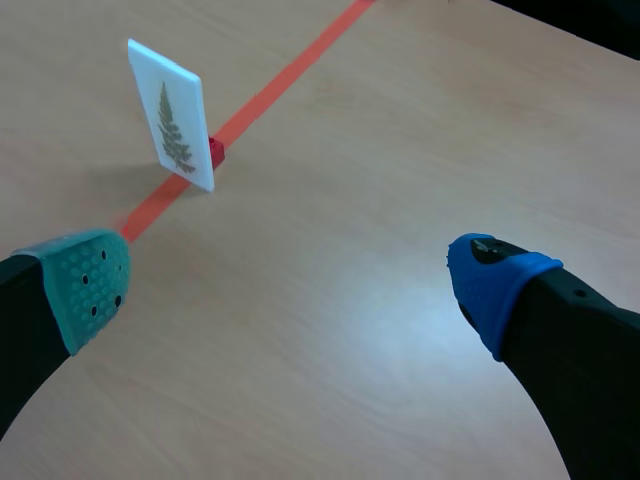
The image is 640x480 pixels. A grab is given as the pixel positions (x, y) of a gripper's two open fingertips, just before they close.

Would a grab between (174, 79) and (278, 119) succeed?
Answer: No

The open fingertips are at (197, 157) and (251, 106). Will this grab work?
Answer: No

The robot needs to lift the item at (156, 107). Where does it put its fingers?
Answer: [[122, 74], [222, 118]]

